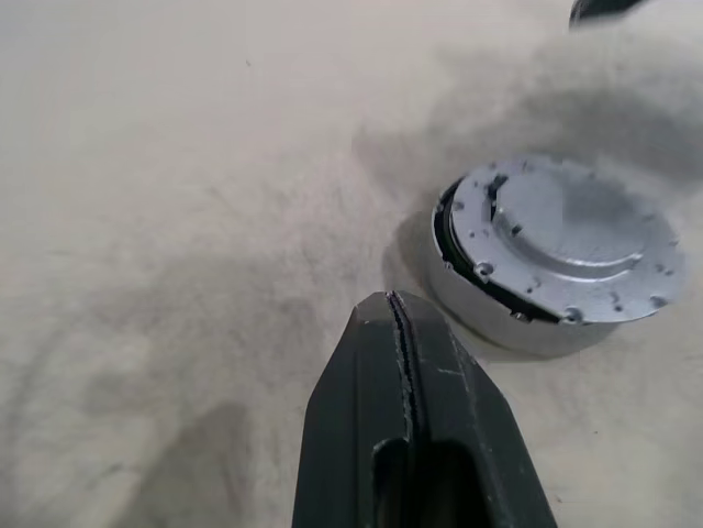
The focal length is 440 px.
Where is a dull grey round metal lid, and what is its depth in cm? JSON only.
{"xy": [547, 230], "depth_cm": 17.4}
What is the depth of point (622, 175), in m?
0.26
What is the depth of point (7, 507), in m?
0.15
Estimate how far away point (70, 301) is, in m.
0.21
